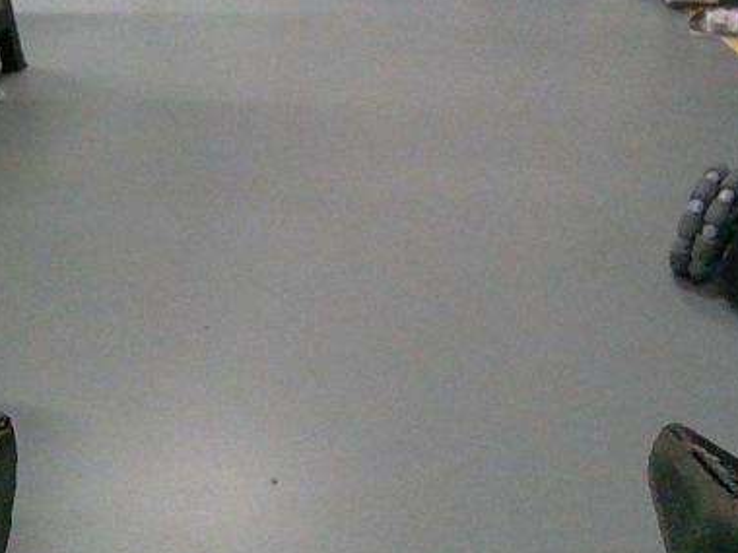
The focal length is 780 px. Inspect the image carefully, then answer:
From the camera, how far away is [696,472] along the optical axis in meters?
0.095

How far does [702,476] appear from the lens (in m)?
0.094

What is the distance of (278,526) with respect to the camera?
0.728 meters

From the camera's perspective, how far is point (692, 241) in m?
1.112

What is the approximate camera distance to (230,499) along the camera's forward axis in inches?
29.52

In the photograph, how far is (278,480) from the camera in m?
0.777

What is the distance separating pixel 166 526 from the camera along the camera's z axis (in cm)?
71.6
